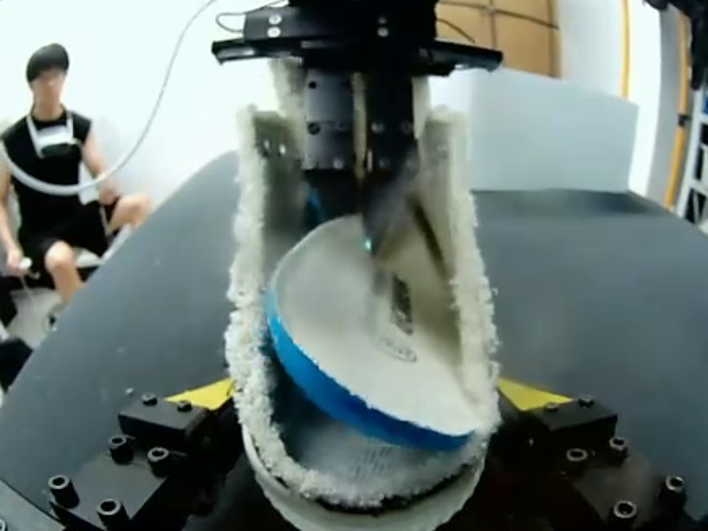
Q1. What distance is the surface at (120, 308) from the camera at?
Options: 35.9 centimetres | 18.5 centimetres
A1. 18.5 centimetres

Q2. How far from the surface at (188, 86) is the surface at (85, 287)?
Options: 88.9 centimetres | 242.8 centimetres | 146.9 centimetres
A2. 146.9 centimetres

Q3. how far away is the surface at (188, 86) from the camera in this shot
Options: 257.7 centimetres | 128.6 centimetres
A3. 128.6 centimetres

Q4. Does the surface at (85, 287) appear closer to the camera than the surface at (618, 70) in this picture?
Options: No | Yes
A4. Yes

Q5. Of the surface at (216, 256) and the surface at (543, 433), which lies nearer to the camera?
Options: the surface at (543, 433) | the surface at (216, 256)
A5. the surface at (543, 433)

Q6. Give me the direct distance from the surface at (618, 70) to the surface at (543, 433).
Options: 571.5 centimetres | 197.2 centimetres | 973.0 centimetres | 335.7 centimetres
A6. 197.2 centimetres

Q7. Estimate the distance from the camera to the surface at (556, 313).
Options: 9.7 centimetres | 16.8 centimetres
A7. 16.8 centimetres

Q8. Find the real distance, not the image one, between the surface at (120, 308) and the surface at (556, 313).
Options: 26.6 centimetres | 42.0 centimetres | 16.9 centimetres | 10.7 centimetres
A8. 26.6 centimetres

